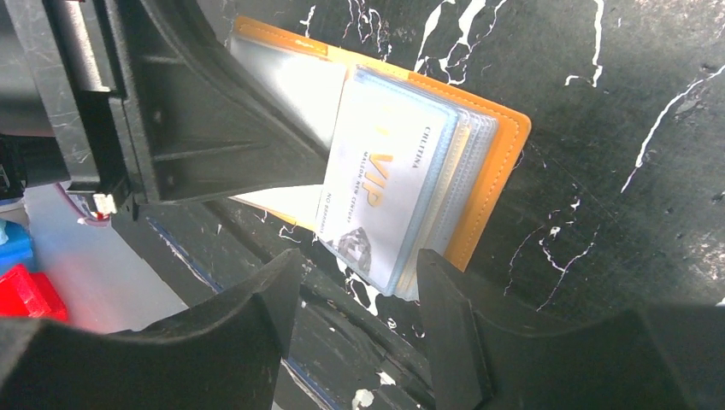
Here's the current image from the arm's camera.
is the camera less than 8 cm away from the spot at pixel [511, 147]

No

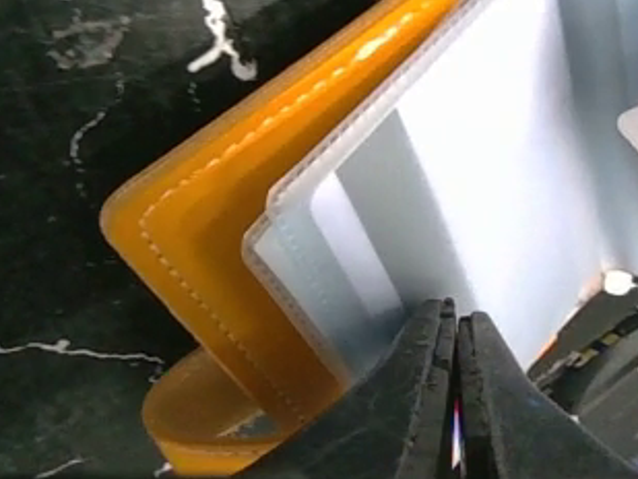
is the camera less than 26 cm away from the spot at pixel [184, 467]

Yes

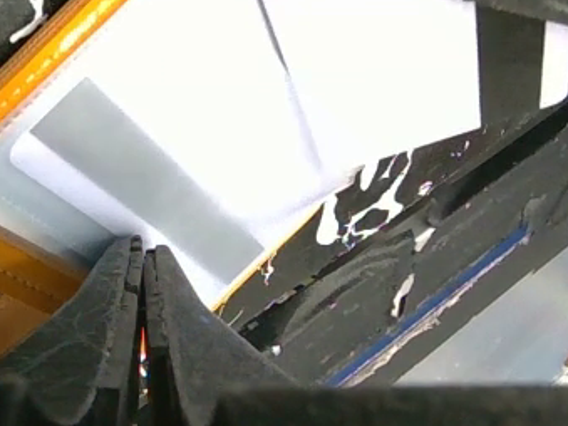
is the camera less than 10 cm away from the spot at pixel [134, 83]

No

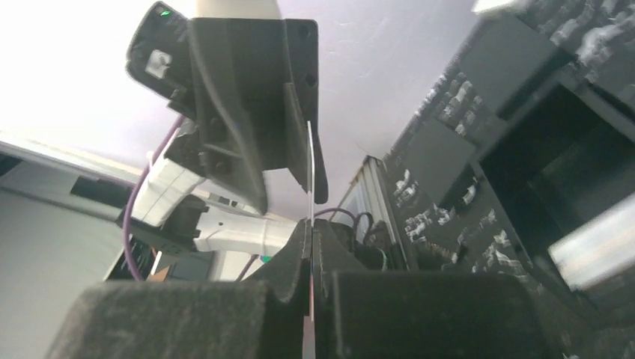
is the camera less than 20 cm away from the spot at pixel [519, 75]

No

